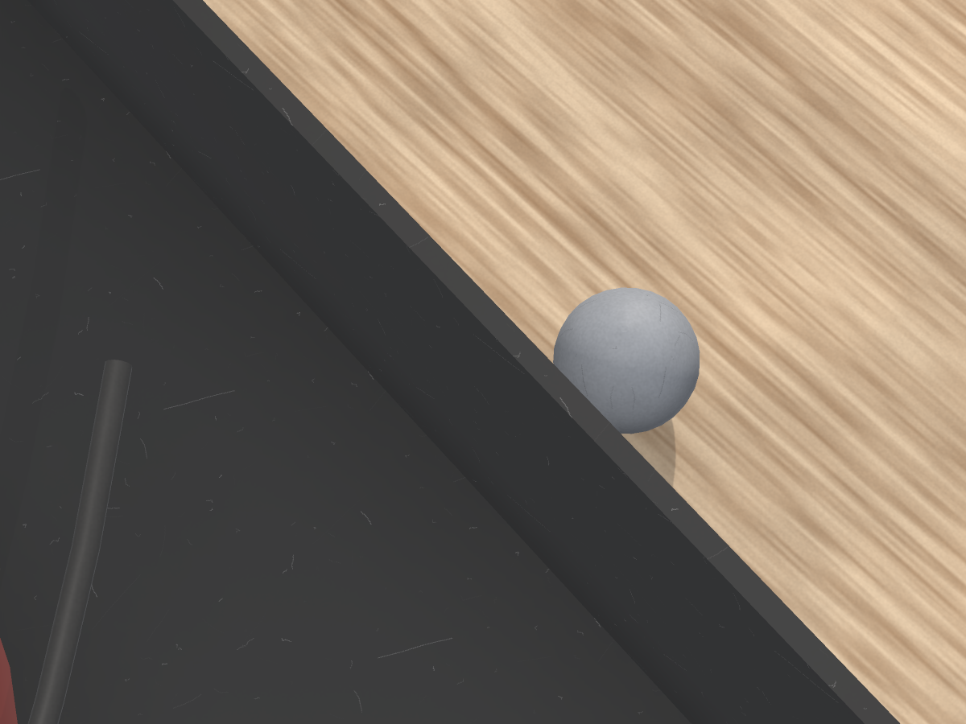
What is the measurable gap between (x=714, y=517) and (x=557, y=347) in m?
0.054

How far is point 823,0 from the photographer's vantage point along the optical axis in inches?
22.91

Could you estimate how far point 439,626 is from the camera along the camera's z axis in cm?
51.7

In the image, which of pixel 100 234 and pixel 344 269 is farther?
pixel 100 234

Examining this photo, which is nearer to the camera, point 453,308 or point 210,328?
point 453,308

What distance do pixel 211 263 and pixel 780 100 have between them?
149 mm

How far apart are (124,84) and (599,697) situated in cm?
19.3

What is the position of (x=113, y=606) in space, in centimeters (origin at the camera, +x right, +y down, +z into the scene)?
(-8.6, 5.7, 52.5)

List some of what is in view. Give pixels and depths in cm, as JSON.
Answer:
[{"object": "ball", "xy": [629, 357], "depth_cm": 50.8}]

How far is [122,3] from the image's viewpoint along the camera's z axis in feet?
1.632

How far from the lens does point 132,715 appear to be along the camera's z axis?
20.23 inches

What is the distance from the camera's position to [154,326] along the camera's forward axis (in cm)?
55.5

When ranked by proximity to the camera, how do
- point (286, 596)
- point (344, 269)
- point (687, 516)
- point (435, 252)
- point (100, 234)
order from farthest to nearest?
1. point (100, 234)
2. point (286, 596)
3. point (344, 269)
4. point (435, 252)
5. point (687, 516)

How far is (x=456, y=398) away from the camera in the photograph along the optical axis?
48.1cm

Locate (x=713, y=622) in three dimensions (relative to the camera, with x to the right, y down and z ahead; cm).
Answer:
(4.3, 4.9, 42.2)

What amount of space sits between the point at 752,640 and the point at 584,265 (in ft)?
0.551

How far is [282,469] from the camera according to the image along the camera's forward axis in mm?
536

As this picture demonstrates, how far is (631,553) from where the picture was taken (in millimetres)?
440
